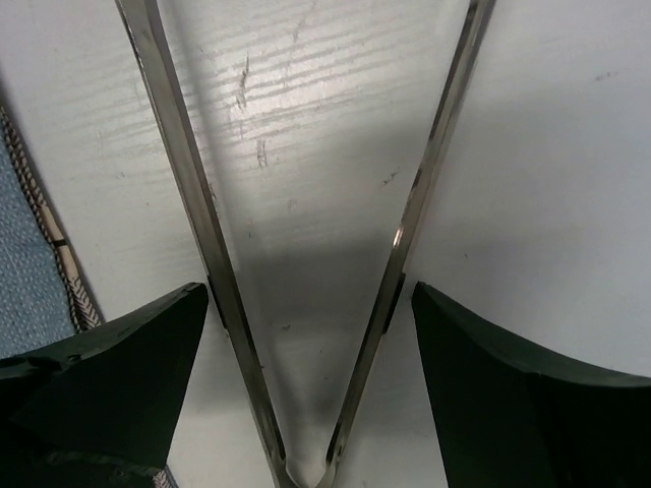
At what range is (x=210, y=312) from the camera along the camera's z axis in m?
0.157

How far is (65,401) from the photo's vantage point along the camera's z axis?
71 millimetres

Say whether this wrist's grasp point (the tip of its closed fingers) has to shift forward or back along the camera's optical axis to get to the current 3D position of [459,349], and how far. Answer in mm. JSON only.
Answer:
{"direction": "back", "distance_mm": 47}

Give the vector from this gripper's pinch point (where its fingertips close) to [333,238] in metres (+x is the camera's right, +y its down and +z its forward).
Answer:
(0.009, -0.021, -0.002)

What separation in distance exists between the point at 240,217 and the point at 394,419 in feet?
0.346

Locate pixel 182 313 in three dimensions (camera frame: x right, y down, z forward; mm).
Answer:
(-46, 20, 128)

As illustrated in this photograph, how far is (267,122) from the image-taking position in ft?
0.448

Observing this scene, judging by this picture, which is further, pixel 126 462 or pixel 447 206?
pixel 447 206

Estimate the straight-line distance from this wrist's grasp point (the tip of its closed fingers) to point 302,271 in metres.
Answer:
0.009

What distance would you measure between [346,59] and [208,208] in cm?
7.1

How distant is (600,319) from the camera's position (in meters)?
0.152

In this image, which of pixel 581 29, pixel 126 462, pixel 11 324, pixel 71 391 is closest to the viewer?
pixel 71 391

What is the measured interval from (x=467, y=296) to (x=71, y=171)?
0.154 meters

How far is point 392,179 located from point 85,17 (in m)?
0.115

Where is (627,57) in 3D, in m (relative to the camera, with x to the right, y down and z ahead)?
(0.097, -0.062, 0.127)

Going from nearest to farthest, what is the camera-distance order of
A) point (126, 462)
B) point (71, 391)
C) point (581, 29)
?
point (71, 391), point (126, 462), point (581, 29)

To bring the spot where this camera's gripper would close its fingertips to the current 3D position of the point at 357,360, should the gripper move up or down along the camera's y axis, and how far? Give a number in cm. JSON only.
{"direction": "down", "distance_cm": 2.8}

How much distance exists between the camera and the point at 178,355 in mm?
125

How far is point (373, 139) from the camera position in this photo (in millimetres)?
137

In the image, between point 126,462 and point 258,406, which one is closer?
point 126,462

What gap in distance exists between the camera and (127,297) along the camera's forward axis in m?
0.156

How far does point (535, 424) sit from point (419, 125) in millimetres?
100

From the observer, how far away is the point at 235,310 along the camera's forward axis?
157 mm

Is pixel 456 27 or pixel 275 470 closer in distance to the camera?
pixel 456 27

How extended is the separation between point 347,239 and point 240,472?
11.9 centimetres

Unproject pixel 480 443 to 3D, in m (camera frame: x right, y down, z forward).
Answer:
(0.035, 0.043, 0.088)

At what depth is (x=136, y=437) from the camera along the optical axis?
0.321 ft
